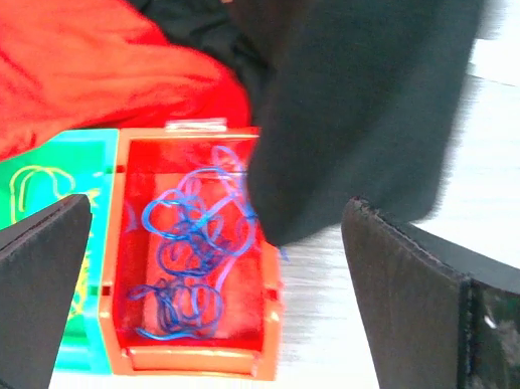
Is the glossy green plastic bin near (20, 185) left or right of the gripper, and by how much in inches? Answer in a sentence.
The side-to-side move that centers the gripper on the glossy green plastic bin is 7.0 inches left.
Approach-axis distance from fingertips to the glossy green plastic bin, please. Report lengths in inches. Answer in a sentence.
The approach depth from the fingertips to the glossy green plastic bin is about 5.8 inches.
